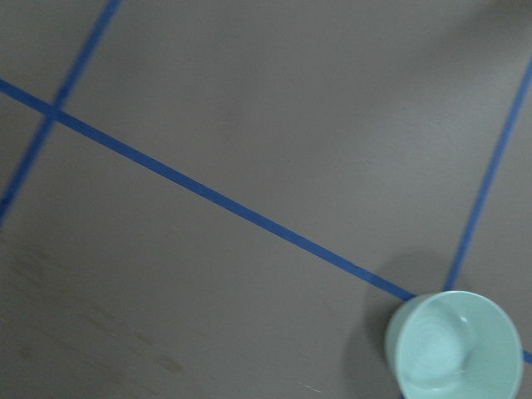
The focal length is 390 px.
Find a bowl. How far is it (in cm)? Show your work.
Position in the image: (453, 344)
Edge pixels: (386, 344), (520, 344)
Span in the image = 520 - 386 = 134 px
True span ≈ 11.9 cm
Depth = focal length * true span / span in the image = 390 * 11.9 / 134 = 34.6 cm
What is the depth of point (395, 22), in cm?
39.0
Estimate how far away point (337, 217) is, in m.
0.375
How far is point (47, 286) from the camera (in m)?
0.335
